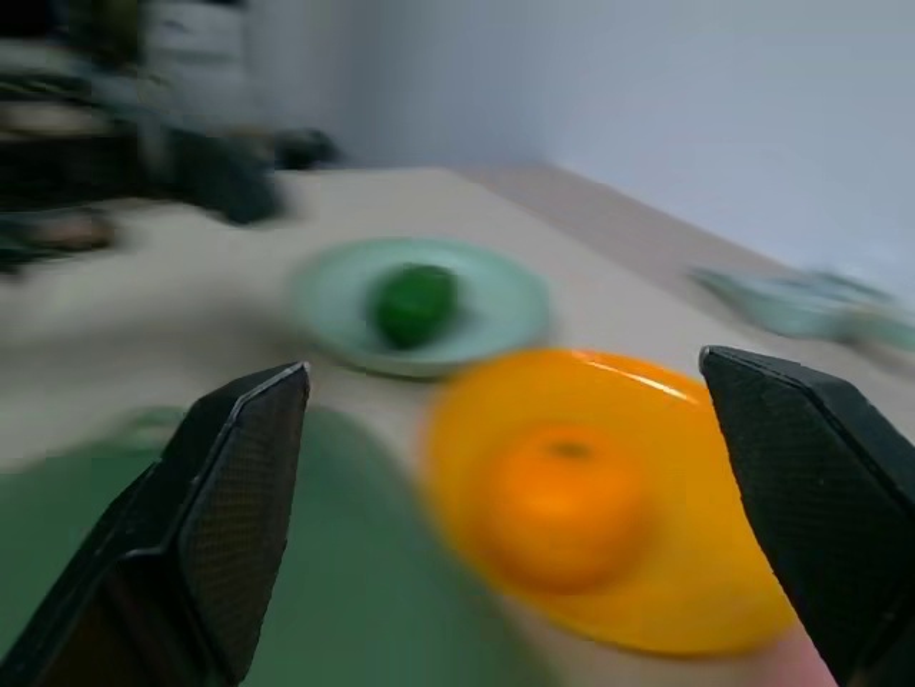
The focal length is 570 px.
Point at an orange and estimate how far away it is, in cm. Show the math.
Location: (564, 511)
Edges: (564, 424), (564, 591)
Span in the image = 591 - 424 = 167 px
Physical span: about 6.7 cm
Depth = focal length * physical span / span in the image = 570 * 6.7 / 167 = 22.9 cm
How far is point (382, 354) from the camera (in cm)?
36.8
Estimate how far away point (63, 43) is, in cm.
19.3
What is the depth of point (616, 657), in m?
0.207
